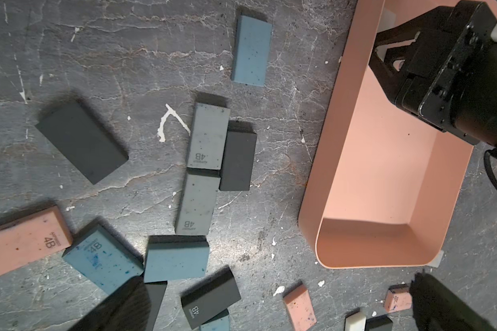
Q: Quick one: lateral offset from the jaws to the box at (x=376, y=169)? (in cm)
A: About 10.3 cm right, I think.
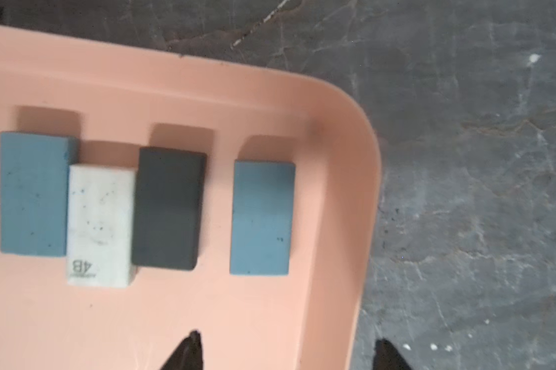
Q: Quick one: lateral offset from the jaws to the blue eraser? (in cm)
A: About 1.4 cm left, I think.
